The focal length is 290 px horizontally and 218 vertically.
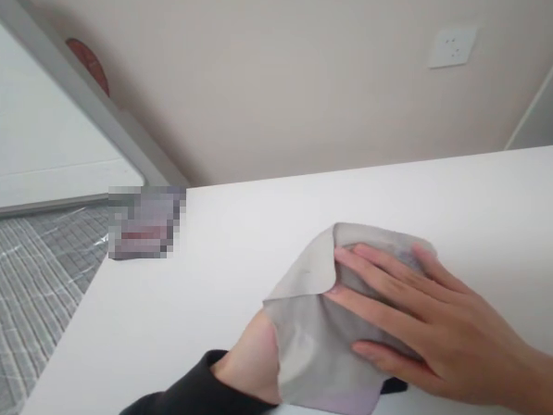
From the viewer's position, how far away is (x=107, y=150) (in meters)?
0.68

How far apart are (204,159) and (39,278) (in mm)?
483

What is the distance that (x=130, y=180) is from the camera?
74.2 centimetres

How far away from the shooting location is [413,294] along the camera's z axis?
0.614 ft

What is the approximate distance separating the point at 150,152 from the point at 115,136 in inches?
3.26

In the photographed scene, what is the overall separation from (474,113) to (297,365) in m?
0.84

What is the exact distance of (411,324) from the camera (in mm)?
178

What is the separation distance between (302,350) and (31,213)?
0.95m

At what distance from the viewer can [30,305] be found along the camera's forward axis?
24.08 inches

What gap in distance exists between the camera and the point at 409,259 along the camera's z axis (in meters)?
0.22

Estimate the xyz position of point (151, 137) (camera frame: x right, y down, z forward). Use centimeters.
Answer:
(-28.6, -21.7, 71.3)

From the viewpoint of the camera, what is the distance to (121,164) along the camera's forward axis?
27.78 inches

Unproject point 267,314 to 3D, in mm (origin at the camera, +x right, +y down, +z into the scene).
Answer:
(-5, 94, 196)

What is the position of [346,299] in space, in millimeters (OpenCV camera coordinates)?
(46, 80, 187)

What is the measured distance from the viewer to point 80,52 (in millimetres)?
618

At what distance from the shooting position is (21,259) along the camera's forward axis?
2.379 ft
